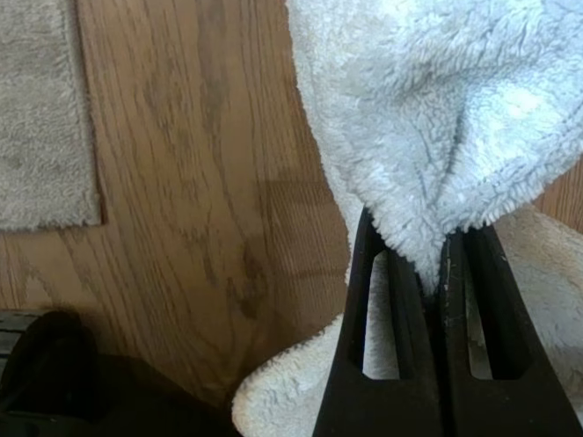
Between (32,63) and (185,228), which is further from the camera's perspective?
(185,228)

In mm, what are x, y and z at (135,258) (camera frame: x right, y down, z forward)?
(-142, 36, 543)

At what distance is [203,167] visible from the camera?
1.643ft

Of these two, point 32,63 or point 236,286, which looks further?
point 236,286

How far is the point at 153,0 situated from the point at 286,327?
30.5cm

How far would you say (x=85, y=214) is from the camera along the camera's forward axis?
520 millimetres

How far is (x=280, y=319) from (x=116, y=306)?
0.516 feet

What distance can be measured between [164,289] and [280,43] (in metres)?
0.253

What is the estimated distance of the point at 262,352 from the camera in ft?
1.832

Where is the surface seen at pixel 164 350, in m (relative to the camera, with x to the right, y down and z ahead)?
(-0.124, 0.129, 0.575)

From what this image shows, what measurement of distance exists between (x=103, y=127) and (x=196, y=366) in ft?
0.799

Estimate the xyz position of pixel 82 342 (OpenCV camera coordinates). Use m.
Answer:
(-0.199, 0.118, 0.570)

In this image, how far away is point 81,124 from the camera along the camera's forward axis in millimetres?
497

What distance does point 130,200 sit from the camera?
1.719ft

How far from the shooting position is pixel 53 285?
22.42 inches

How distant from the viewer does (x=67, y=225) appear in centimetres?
54.3

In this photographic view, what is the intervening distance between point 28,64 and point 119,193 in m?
0.123

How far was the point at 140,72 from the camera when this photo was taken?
0.482 m

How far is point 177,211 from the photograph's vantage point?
520 millimetres

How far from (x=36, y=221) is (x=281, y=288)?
0.712ft

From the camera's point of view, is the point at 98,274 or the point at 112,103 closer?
the point at 112,103
